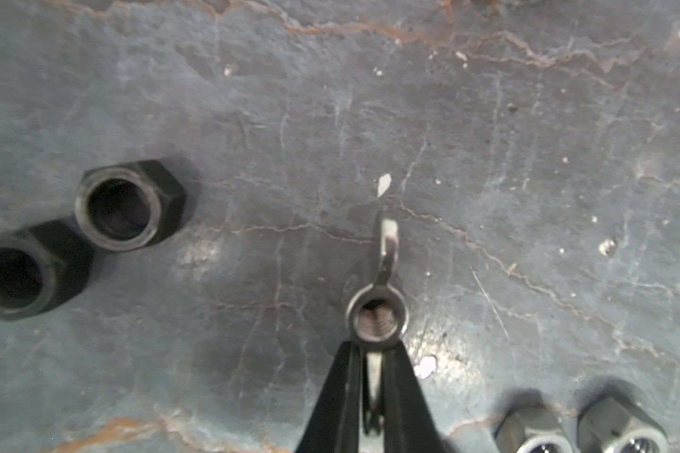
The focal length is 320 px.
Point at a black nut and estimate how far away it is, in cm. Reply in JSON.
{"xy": [131, 197], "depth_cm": 8.9}
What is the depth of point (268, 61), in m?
0.089
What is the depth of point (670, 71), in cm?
10.3
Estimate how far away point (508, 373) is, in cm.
11.0
